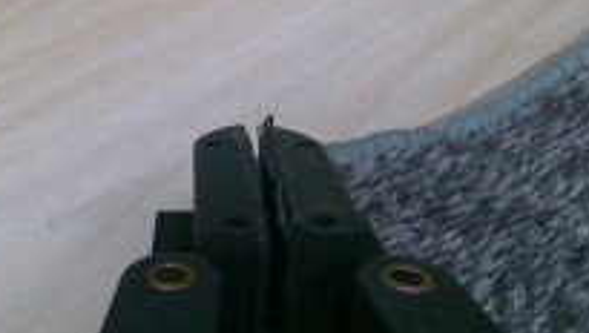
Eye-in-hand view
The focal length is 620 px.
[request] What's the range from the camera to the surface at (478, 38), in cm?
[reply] 16.4
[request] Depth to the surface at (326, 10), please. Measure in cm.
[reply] 16.1
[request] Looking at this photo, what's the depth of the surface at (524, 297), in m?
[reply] 0.119
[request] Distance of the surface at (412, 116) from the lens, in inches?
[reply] 6.0
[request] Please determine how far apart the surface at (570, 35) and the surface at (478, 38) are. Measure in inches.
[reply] 0.9
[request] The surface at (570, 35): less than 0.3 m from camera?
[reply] yes
